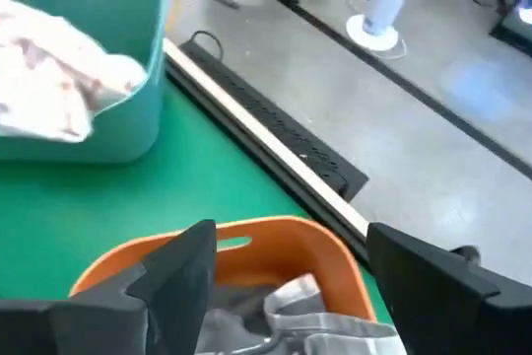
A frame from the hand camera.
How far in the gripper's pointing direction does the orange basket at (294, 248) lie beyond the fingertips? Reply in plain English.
The axial distance from the jaws to the orange basket at (294, 248) is 13.0 cm.
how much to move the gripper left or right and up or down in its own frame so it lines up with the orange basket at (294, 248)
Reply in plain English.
In the tool frame, pointing the fingers straight at the orange basket at (294, 248) calls for a shift of 1.4 cm right and 8.9 cm down.
